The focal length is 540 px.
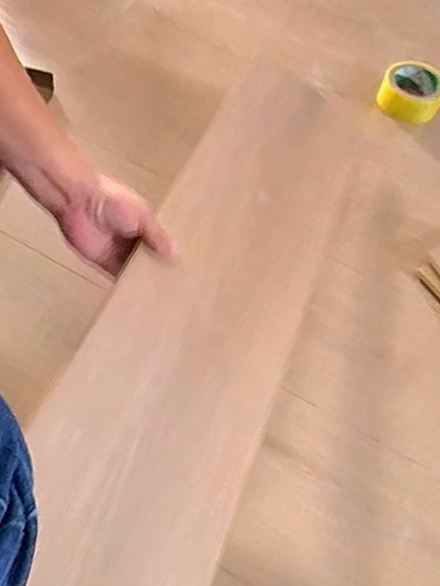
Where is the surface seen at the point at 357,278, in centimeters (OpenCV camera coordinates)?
(19.4, -2.1, 76.7)

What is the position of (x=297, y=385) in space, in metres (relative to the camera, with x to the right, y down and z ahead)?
(0.094, 0.112, 0.662)

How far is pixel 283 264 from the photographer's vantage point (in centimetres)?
79.8

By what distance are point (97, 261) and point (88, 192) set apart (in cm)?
8.2

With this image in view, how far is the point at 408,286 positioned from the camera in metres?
0.757

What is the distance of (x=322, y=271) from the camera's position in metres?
0.778

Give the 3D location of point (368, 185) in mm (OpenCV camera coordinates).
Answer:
(233, -170, 856)

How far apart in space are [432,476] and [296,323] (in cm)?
23.7

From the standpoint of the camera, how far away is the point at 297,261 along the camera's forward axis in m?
0.798

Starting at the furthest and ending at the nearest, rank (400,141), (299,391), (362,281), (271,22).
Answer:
(271,22), (400,141), (362,281), (299,391)

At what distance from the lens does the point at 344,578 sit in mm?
561

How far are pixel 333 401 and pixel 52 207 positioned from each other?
0.397m

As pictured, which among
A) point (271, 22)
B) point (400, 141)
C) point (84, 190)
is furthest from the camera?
point (271, 22)

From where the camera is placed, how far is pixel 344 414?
65.7cm

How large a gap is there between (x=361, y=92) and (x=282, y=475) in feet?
2.258

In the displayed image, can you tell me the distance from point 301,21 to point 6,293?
0.778m

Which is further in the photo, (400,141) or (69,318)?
(400,141)

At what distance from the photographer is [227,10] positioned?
40.43 inches

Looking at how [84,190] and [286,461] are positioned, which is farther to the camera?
[286,461]

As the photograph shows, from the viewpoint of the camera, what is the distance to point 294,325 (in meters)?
0.710

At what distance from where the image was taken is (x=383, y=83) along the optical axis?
3.051 feet

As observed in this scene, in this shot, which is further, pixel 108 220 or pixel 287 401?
pixel 287 401

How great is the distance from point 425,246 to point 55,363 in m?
0.532
